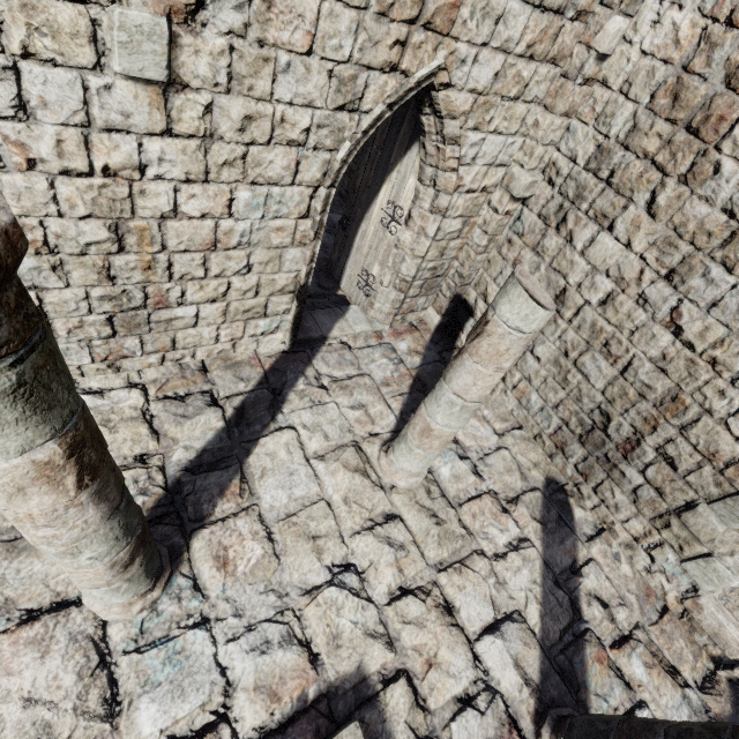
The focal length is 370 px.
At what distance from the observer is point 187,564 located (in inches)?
157

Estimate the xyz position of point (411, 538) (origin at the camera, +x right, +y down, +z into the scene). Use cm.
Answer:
(55, 222, 484)

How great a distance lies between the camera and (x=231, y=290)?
513 centimetres

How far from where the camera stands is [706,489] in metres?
4.68

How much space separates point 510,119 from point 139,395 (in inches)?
253

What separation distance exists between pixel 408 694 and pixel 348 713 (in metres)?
0.64

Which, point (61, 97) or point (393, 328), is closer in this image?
point (61, 97)

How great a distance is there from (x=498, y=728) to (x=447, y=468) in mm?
2902

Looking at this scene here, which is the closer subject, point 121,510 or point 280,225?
point 121,510

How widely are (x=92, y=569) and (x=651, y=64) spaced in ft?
24.7

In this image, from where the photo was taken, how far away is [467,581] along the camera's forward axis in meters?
4.70

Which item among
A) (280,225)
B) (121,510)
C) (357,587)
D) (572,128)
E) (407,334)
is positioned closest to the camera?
(121,510)

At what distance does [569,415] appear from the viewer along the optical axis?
19.7 ft

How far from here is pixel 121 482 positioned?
2424 mm

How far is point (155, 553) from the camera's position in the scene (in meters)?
3.36

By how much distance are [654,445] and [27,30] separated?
7.61 meters

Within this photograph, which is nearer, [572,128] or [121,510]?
[121,510]

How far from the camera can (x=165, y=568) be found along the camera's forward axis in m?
3.77

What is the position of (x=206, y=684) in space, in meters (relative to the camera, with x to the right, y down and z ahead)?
(-1.51, 2.90, 3.41)

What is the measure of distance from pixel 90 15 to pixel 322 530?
5.18 metres

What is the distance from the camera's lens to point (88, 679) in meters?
3.22

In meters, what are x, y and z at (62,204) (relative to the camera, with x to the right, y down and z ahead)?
(-2.89, -1.55, 3.48)

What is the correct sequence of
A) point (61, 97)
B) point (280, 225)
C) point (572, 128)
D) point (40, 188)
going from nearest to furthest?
point (61, 97)
point (40, 188)
point (280, 225)
point (572, 128)
